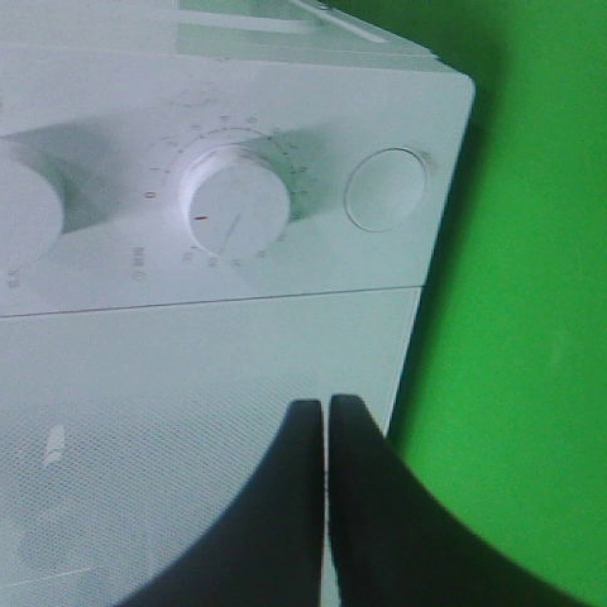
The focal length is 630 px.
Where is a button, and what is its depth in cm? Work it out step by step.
Pixel: (386, 190)
Edges: (353, 221), (417, 157)
Size in pixels = √((417 - 353)² + (221 - 157)²) = 91 px
Actual size ≈ 3.5 cm
Distance = focal length × actual size / size in pixels = 630 × 3.5 / 91 = 24.2 cm
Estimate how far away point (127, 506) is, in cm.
28.6
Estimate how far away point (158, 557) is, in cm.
30.7
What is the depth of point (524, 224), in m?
0.23
